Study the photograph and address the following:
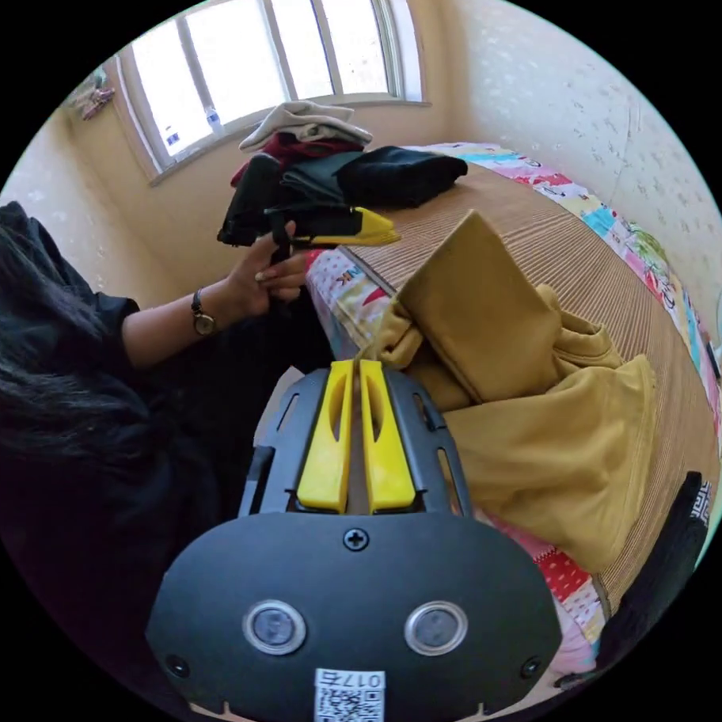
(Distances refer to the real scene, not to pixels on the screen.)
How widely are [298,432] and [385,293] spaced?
0.271 metres

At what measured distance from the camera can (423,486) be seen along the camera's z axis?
0.198 feet

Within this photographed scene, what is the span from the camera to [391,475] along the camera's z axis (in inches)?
2.53

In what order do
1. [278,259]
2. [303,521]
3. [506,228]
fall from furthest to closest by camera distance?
[506,228] > [278,259] > [303,521]

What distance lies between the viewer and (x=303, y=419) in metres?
0.082

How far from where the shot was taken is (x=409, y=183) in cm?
41.7

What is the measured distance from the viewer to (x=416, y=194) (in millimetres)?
435

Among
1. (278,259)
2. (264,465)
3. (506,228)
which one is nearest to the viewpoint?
(264,465)

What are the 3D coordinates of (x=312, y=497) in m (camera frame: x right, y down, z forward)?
(-0.014, 0.040, 0.057)

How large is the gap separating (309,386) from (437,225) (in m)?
0.455

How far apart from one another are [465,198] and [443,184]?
0.074m

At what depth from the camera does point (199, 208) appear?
0.944 meters

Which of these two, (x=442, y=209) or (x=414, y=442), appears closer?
(x=414, y=442)

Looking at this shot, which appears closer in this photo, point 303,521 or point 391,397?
point 303,521

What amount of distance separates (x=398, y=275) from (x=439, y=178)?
42.3 cm

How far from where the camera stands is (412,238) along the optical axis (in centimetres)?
37.4

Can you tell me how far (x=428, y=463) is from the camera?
0.067 metres

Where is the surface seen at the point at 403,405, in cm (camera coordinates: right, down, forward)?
(1.8, 1.8, 9.0)

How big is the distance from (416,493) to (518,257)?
0.453 metres

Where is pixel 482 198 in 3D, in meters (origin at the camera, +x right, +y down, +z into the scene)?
(0.338, -0.452, 0.467)

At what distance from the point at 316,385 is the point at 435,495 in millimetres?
67

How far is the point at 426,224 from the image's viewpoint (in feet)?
1.310
